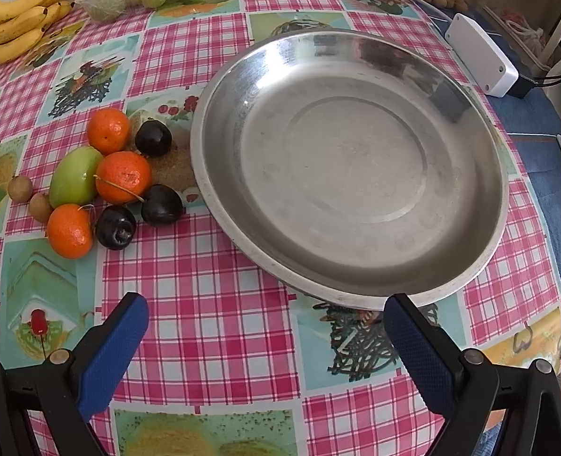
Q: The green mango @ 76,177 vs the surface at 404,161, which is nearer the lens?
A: The closer one is the green mango @ 76,177.
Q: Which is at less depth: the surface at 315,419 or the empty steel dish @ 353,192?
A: The closer one is the surface at 315,419.
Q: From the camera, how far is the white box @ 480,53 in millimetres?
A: Its depth is about 234 mm.
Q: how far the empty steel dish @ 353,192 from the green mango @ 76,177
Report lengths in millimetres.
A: It's about 194 mm.
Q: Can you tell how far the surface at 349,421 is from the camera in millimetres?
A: Looks like 143 mm.
